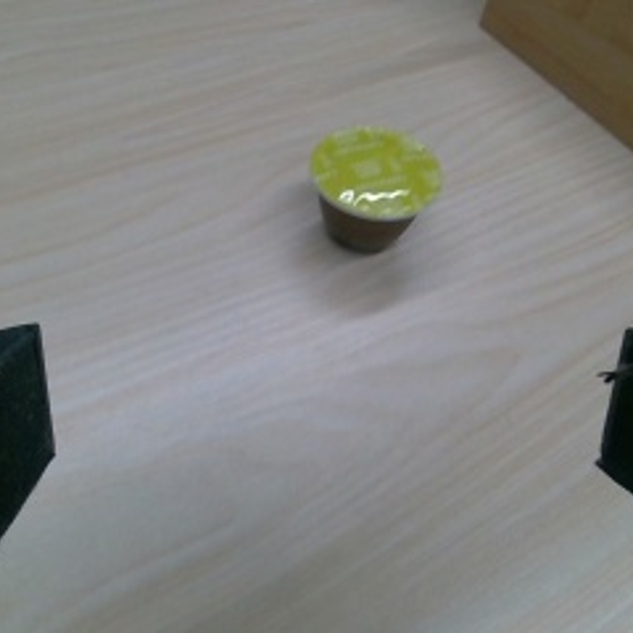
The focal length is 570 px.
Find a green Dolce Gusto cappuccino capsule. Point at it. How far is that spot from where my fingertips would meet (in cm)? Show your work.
Where the fingertips would meet: pixel (326, 349), depth ≈ 11.2 cm
Green Dolce Gusto cappuccino capsule: pixel (378, 170), depth ≈ 23.0 cm
Forward = object depth − fingertip depth = 23.0 − 11.2 = 11.8 cm
Right of the fingertips ≈ 3.2 cm
Down from the fingertips ≈ -6.5 cm
Straight-line distance = √(forward² + right² + down²) = √(11.8² + 3.2² + (-6.5)²) = 13.8 cm
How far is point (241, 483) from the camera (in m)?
0.192
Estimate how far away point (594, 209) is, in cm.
27.5
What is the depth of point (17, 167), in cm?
27.1
